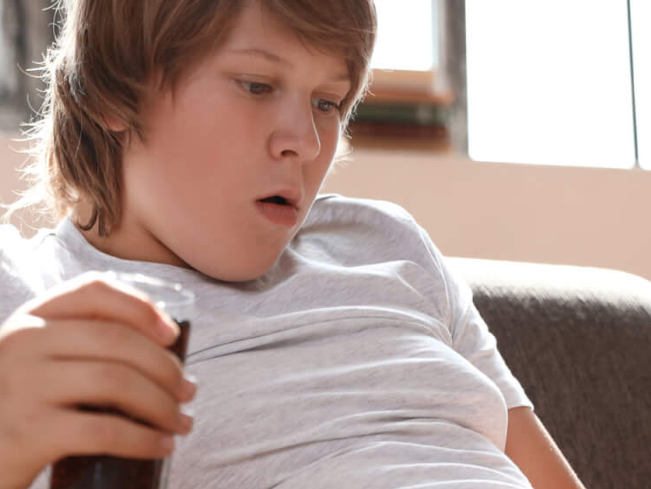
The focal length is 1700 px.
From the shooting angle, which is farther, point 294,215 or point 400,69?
point 400,69

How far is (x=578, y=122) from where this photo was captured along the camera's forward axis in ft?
12.8

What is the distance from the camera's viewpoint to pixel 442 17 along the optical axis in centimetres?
371

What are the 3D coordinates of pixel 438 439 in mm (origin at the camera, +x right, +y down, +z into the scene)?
(95, 163, 1420)

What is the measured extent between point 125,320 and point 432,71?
2557 mm

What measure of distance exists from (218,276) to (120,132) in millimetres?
157

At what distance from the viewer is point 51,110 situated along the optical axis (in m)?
1.64

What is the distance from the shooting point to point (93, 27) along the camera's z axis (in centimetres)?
150

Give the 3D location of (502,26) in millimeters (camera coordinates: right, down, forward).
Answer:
(393, -484, 3853)

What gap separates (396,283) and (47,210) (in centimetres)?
38

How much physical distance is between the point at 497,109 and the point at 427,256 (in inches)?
85.8

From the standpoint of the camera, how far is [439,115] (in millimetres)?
3449

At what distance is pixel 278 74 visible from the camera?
4.65 feet

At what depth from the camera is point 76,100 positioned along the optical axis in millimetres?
1537

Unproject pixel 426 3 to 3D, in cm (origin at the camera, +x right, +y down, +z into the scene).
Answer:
(22, -52, 375)

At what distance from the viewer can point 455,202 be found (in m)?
3.35

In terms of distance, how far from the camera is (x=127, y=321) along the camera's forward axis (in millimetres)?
996

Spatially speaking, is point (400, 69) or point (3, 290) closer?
point (3, 290)

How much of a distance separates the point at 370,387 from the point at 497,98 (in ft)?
8.10

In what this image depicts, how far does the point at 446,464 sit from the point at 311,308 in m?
0.20
